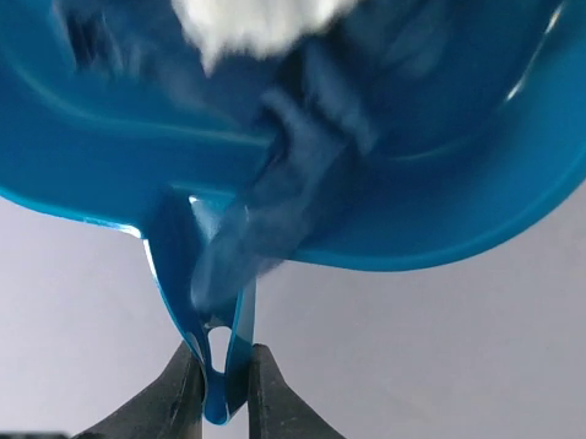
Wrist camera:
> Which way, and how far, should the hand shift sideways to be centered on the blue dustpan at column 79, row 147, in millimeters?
29 millimeters to the left
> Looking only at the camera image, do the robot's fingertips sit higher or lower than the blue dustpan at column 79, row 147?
lower
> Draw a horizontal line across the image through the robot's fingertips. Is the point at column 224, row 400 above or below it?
below
